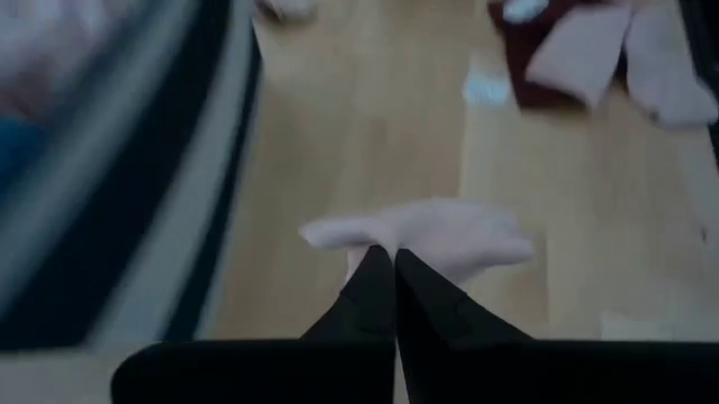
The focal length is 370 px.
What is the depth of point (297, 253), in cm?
36.1
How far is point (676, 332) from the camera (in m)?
0.295
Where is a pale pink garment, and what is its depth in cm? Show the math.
Position in the image: (575, 60)
Edges: (552, 30), (618, 61)
Size in pixels = √((618 - 552)² + (61 - 30)²) = 73 px
True size ≈ 7.4 cm
Distance from the camera = focal length · true size / size in pixels = 370 · 7.4 / 73 = 37.5 cm
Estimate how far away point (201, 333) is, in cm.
32.2
